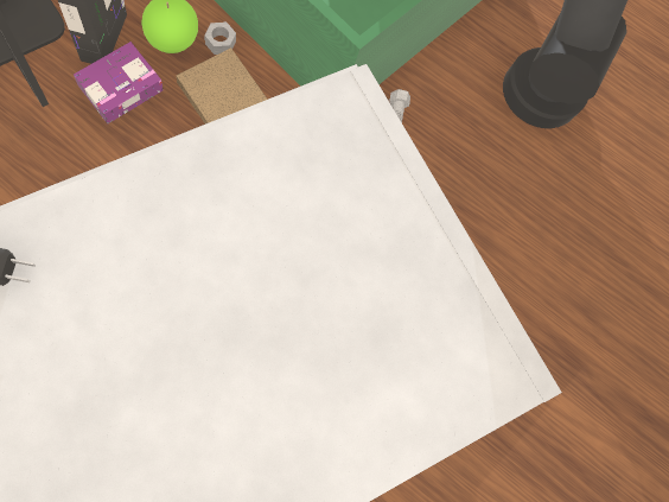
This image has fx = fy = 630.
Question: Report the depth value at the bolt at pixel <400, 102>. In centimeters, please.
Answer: 89.5

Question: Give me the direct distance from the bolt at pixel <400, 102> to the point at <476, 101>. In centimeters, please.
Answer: 12.3

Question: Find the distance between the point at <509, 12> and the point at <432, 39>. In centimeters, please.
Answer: 14.2

